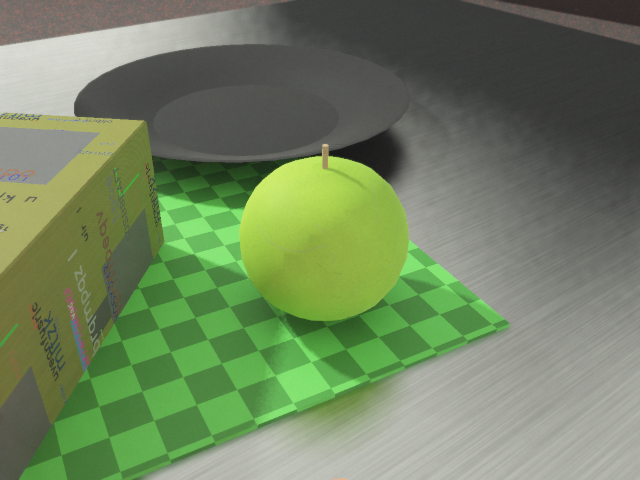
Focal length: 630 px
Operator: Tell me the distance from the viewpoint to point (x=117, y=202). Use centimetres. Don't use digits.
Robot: Twenty-eight centimetres.
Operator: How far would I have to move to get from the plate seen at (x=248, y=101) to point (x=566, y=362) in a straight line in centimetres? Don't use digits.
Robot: Thirty-three centimetres.
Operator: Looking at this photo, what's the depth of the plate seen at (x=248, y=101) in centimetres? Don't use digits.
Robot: Fifty-one centimetres.
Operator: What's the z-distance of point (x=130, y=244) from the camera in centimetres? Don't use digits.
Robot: Twenty-nine centimetres.
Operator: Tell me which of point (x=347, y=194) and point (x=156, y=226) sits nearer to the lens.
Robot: Point (x=347, y=194).
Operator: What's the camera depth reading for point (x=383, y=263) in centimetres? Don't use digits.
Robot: Twenty-six centimetres.
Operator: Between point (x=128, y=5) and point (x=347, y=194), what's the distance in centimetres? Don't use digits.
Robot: Three hundred fifty-eight centimetres.
